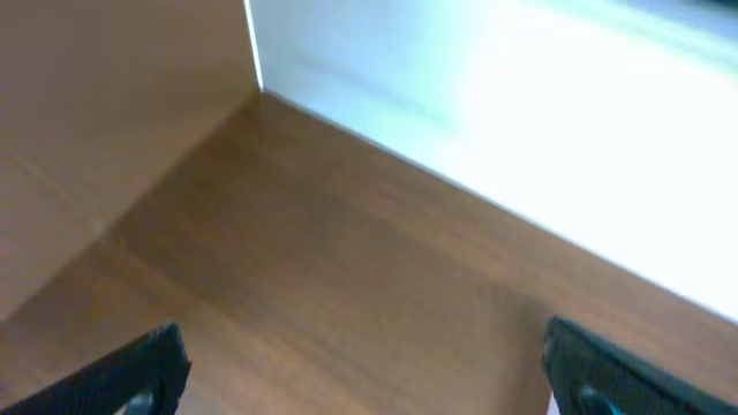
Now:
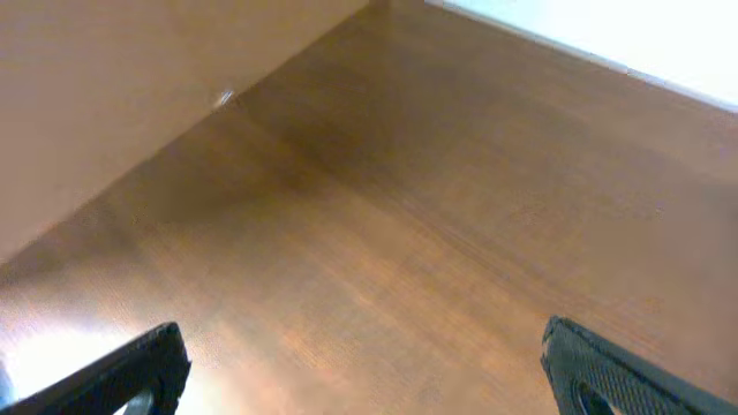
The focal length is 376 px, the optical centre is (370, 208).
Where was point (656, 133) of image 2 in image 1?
[457, 239]
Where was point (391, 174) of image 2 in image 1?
[257, 295]
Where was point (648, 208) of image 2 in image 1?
[445, 306]
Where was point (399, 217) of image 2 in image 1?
[264, 336]
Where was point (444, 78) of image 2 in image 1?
[302, 193]
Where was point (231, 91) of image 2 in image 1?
[106, 216]
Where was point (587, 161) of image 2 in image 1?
[407, 269]
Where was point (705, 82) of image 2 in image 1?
[491, 191]
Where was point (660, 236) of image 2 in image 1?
[450, 330]
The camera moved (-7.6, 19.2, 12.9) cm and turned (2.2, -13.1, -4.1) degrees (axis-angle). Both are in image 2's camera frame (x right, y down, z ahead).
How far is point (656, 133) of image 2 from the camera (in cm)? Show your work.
Same point in image 1: (457, 239)
Lens distortion: small
With the camera's turn undone = (457, 239) rotated by (-2.2, 13.1, 4.1) degrees = (552, 267)
Disparity in y = 267 - 133 = 134 px
Pixels from centre = 267 - 208 = 59 px
Depth = (focal length · move down - pixels from centre · move ahead) / disparity = (376 · 19.2 - 59 · 12.9) / 134 = (7219.2 - 761.1) / 134 = 6458.1 / 134 = 48.2 cm
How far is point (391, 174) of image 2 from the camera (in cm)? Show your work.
Same point in image 1: (257, 295)
Lens distortion: small
With the camera's turn undone = (257, 295) rotated by (-2.2, 13.1, 4.1) degrees = (339, 301)
Disparity in y = 301 - 174 = 127 px
Pixels from centre = 301 - 208 = 93 px
Depth = (focal length · move down - pixels from centre · move ahead) / disparity = (376 · 19.2 - 93 · 12.9) / 127 = (7219.2 - 1199.7) / 127 = 6019.5 / 127 = 47.4 cm
